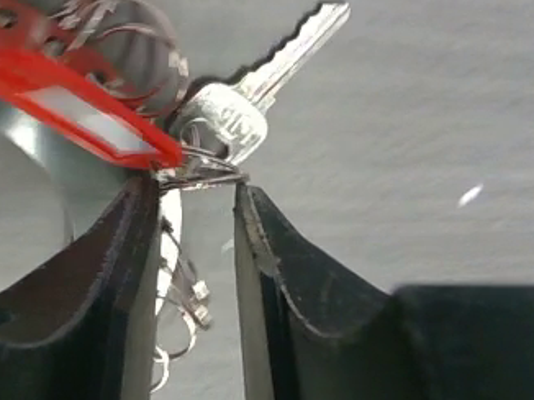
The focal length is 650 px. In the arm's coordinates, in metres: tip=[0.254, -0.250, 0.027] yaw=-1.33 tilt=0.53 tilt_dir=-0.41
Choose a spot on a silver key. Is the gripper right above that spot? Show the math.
Silver key: pixel (228, 110)
Spot straight below the gripper: (182, 177)
Error right in the image ≈ 0.012 m
Error up in the image ≈ 0.015 m
Image right, in the arm's axes = (cos(yaw), sin(yaw)) = (cos(-1.33), sin(-1.33)) = (0.238, -0.971)
Image up, in the arm's axes = (-sin(yaw), cos(yaw)) = (0.971, 0.238)
Move = error right * image right + error up * image up = 0.012 * (0.238, -0.971) + 0.015 * (0.971, 0.238) = (0.017, -0.008) m
Goal = tip + move = (0.254, -0.250) + (0.017, -0.008) = (0.271, -0.258) m
Distance to move = sqrt(0.017^2 + (-0.008)^2) = 0.019 m
Lined up (within 0.02 m)? 0.019 < 0.02, so yes
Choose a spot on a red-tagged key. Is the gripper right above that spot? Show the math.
Red-tagged key: pixel (61, 90)
Spot straight below the gripper: (182, 177)
Error right in the image ≈ -0.028 m
Error up in the image ≈ 0.032 m
Image right, in the arm's axes = (cos(yaw), sin(yaw)) = (cos(-1.33), sin(-1.33)) = (0.238, -0.971)
Image up, in the arm's axes = (-sin(yaw), cos(yaw)) = (0.971, 0.238)
Move = error right * image right + error up * image up = -0.028 * (0.238, -0.971) + 0.032 * (0.971, 0.238) = (0.024, 0.035) m
Goal = tip + move = (0.254, -0.250) + (0.024, 0.035) = (0.278, -0.215) m
Distance to move = sqrt(0.024^2 + 0.035^2) = 0.042 m
Lined up (within 0.02 m)? 0.042 >= 0.02, so no
